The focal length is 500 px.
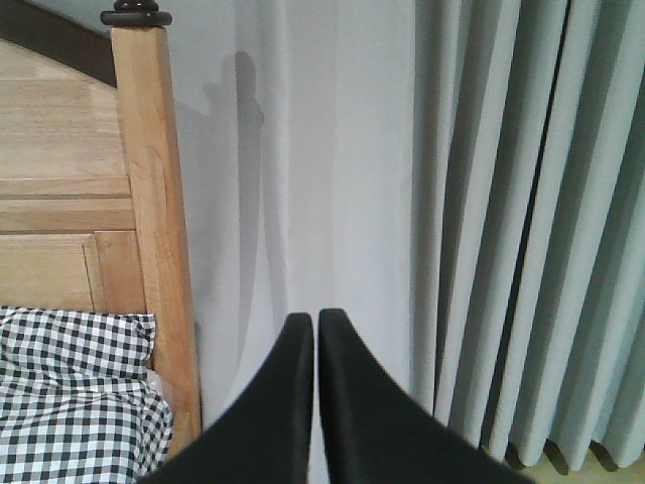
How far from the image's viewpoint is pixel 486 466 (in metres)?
0.06

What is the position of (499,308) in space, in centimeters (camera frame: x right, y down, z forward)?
(37.9, 18.0, 102.5)

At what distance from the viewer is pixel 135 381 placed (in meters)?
0.78

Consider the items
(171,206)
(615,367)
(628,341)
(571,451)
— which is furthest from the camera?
(571,451)

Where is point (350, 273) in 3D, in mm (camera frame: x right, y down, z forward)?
(69, 99, 918)

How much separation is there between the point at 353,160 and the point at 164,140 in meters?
0.29

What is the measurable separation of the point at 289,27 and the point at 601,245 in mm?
758

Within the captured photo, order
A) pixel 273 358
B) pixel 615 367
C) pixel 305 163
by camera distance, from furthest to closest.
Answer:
pixel 615 367, pixel 305 163, pixel 273 358

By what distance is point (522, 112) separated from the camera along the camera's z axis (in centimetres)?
87.7

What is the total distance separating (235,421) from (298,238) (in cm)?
78.3

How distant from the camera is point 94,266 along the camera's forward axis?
2.603ft

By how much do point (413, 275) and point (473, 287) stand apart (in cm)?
19.1

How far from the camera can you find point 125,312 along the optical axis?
0.82 meters

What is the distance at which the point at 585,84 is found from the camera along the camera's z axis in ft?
2.91

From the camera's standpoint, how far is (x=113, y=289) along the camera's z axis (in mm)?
808

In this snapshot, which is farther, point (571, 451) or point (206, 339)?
point (571, 451)

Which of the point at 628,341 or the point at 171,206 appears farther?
the point at 628,341

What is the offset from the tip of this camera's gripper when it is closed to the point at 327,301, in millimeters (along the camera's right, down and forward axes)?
(26, 122, 805)

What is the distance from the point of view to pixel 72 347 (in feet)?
2.52

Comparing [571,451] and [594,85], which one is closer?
[594,85]

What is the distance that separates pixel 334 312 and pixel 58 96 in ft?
2.33

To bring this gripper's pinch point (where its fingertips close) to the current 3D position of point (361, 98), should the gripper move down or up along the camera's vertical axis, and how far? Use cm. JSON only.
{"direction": "up", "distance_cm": 21.7}

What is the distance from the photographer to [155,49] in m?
0.68

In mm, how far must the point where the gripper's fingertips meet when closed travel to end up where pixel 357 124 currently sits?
691

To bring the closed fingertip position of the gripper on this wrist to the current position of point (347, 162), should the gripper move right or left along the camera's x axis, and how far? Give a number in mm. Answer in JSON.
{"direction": "right", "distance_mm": 55}

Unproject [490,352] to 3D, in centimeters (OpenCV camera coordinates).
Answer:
(37.8, 28.3, 107.5)

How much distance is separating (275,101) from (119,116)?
23.9cm
